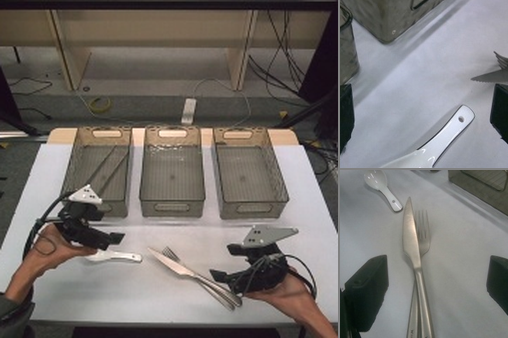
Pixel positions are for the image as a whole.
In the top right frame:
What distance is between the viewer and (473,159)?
6.93 inches

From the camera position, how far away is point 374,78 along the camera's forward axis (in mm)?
188

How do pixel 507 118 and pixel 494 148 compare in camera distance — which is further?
pixel 494 148

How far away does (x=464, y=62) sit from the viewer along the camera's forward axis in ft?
0.71

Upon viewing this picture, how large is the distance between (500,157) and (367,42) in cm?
18.0

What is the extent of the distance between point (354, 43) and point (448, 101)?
0.11m

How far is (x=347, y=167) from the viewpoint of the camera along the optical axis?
0.15 meters

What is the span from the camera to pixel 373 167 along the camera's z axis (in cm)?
15.6

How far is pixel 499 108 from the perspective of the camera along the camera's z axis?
0.09 metres

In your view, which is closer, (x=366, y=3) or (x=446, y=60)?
(x=366, y=3)

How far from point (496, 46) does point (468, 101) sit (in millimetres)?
86

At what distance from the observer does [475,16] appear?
249 mm

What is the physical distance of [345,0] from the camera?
0.623ft

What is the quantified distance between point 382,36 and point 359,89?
0.202 feet

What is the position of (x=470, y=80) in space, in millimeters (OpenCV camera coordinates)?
(51, -4, 209)

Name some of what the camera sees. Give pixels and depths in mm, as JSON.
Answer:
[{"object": "white ceramic spoon", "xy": [422, 159], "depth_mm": 166}]

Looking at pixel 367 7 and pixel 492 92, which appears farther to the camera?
pixel 492 92

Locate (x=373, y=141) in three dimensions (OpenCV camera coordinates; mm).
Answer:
(-46, 51, 164)
